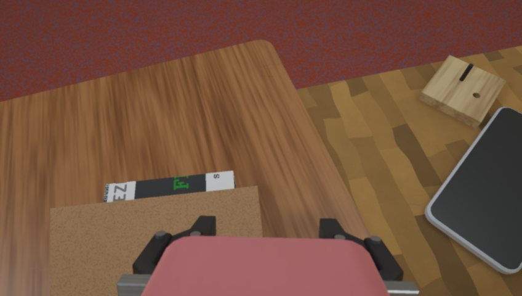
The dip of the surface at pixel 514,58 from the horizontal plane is 0°.
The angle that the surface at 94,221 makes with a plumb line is 68°.
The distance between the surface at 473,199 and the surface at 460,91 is 11.5 cm.
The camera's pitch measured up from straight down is 32°.
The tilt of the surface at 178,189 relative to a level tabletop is 0°.
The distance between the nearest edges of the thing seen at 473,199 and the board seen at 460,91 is 0.5 cm.
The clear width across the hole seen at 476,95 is 0.7 cm.
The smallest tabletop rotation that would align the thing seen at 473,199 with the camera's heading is 45°.
